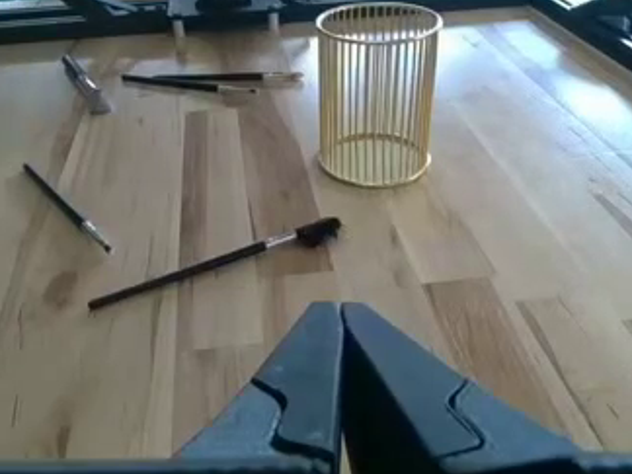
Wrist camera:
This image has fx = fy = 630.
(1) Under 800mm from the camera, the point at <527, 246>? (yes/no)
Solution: Yes.
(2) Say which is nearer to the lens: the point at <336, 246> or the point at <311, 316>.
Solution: The point at <311, 316> is nearer.
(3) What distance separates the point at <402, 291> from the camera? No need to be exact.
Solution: Roughly 340mm.
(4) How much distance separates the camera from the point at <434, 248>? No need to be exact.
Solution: 371mm or so.
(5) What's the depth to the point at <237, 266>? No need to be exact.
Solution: It's 358mm away.
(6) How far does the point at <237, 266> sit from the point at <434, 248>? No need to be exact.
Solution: About 114mm.
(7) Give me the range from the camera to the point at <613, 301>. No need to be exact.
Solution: The point at <613, 301> sits about 332mm away.
